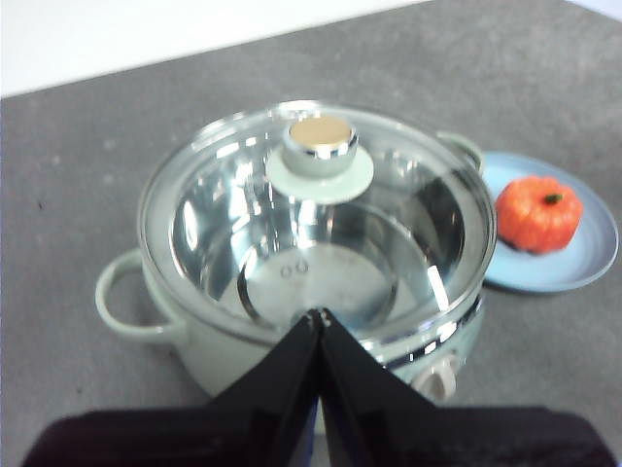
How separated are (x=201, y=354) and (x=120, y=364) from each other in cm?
14.0

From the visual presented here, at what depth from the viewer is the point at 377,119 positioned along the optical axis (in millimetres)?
379

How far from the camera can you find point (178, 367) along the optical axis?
374 mm

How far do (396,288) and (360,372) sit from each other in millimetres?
321

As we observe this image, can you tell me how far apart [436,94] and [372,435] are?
68.1 cm

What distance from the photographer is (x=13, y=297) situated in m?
0.420

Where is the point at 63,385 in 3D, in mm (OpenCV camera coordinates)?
(-208, 124, 362)

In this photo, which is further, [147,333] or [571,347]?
[571,347]

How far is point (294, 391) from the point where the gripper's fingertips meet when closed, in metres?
0.047

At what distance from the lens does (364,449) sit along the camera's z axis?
0.222 ft

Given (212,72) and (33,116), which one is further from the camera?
(212,72)

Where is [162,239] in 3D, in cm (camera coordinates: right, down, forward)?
(-10.2, 0.4, 29.1)

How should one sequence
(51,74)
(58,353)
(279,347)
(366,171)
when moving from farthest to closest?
1. (51,74)
2. (58,353)
3. (366,171)
4. (279,347)

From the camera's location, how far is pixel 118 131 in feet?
1.977

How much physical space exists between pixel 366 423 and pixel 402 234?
35.3 cm

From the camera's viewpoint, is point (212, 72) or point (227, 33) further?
point (227, 33)

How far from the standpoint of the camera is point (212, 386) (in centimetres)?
30.9

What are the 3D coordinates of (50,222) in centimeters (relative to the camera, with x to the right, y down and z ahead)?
(-29.4, -1.3, 48.7)

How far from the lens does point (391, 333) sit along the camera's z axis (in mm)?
244

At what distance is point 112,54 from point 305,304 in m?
0.562

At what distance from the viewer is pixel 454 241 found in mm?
327

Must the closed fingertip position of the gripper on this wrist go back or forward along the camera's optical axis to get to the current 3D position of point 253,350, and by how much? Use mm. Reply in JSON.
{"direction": "forward", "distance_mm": 105}

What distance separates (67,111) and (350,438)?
2.286ft

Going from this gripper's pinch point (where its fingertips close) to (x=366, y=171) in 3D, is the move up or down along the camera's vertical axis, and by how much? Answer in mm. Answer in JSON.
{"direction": "up", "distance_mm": 66}

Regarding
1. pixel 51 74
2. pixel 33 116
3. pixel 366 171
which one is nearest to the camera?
pixel 366 171

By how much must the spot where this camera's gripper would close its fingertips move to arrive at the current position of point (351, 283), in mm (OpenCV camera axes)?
(31, 19, 280)

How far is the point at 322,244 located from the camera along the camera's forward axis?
443 mm
